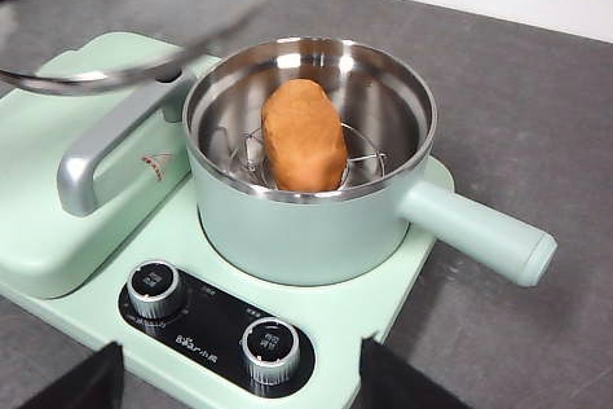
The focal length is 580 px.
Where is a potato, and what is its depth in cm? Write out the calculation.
Position in the image: (304, 135)
Endpoints: (264, 140), (342, 131)
Span in pixels = √((342 − 264)² + (140 − 131)²) = 79 px
Actual span ≈ 4.9 cm
Distance = focal length × actual span / span in pixels = 580 × 4.9 / 79 = 36.0 cm
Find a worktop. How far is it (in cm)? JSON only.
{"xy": [538, 403], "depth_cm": 37.4}
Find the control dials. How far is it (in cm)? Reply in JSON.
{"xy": [269, 352], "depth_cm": 32.9}
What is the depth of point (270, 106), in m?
0.38
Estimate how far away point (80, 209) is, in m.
0.38
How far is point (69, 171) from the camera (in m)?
0.37
